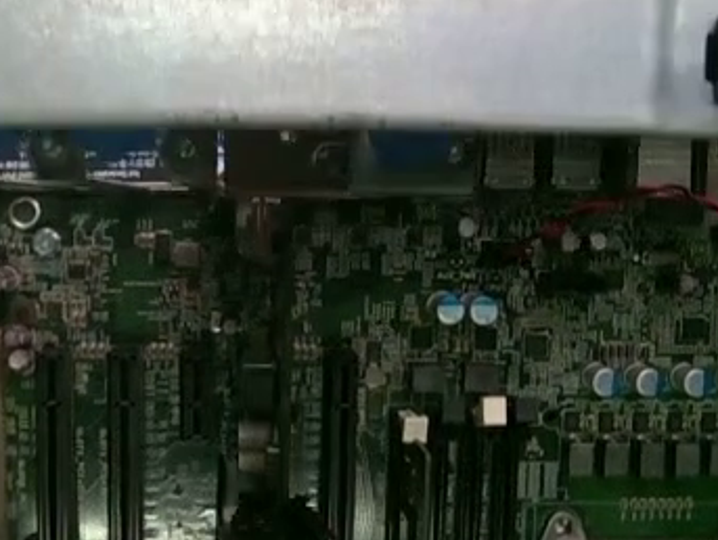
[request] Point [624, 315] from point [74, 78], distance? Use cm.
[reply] 20.5 cm
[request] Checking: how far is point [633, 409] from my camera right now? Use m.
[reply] 0.256 m
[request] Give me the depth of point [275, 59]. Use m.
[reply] 0.084 m
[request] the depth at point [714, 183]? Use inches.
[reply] 8.8 in
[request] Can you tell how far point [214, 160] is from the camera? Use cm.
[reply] 12.5 cm
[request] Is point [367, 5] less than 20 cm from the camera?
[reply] Yes
